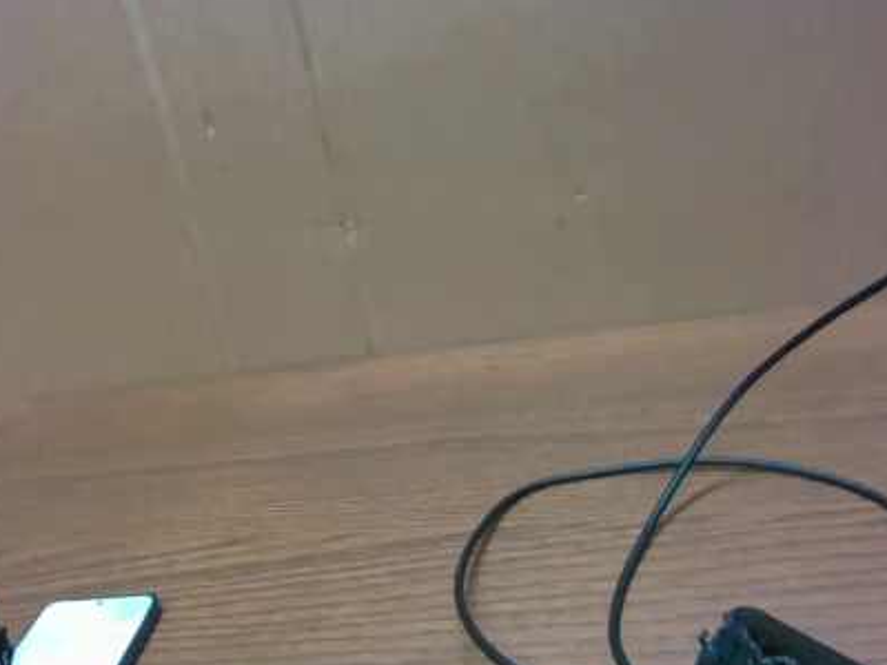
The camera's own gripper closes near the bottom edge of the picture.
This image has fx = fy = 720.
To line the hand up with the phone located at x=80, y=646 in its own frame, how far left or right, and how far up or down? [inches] Move the gripper 6.1 inches to the left and 8.5 inches down.
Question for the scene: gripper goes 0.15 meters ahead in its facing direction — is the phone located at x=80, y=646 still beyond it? Yes
